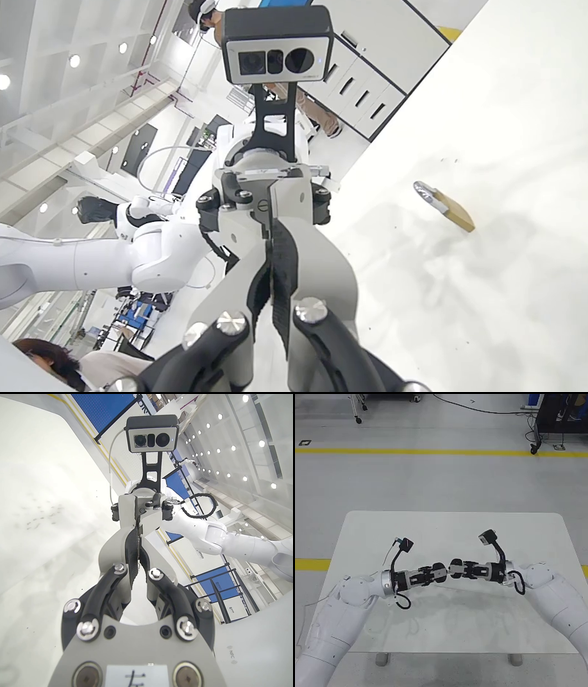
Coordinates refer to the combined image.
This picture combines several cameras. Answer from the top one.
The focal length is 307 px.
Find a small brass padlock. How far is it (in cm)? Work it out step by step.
Location: (448, 206)
Edges: (414, 181), (474, 228)
Size in pixels = √((474 - 414)² + (228 - 181)²) = 76 px
True size ≈ 6.9 cm
Depth = focal length · true size / size in pixels = 307 · 6.9 / 76 = 27.9 cm
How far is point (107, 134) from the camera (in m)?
5.606
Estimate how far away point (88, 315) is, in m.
5.117
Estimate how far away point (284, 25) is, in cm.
17.9
